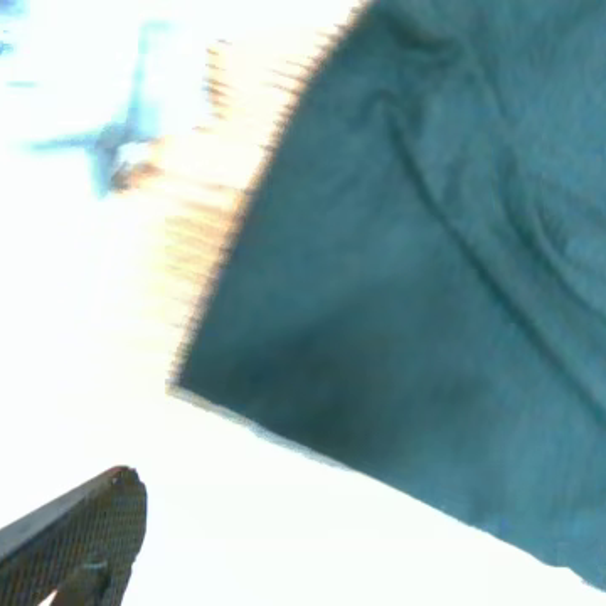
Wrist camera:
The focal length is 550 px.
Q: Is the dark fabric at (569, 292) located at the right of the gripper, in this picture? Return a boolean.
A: true
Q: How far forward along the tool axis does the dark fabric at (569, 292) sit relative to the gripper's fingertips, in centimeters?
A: 12.0 centimeters
